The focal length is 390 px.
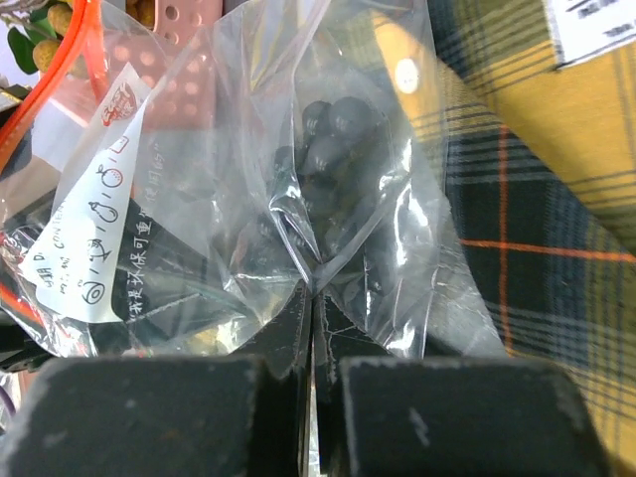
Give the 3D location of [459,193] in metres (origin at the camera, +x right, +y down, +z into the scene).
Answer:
(0.051, -0.017, 0.140)

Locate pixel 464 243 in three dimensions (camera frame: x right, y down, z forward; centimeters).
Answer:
(5.4, 0.2, 14.3)

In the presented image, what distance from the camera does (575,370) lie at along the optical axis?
12.0 centimetres

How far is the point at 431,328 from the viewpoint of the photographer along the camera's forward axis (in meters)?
0.161

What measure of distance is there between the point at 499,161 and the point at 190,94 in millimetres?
165

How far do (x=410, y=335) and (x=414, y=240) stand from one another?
39mm

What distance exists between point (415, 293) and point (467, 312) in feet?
0.069

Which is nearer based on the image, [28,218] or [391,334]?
[391,334]

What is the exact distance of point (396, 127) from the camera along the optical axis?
6.24 inches

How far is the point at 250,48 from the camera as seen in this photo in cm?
19.7

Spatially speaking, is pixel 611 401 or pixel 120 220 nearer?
pixel 611 401

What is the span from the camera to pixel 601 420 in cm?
11.5

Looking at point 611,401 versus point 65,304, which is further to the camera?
point 65,304

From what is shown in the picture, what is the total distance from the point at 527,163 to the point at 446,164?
0.098ft

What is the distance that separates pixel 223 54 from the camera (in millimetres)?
210

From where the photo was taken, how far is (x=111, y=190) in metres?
0.192

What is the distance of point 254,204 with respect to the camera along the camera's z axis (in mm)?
191
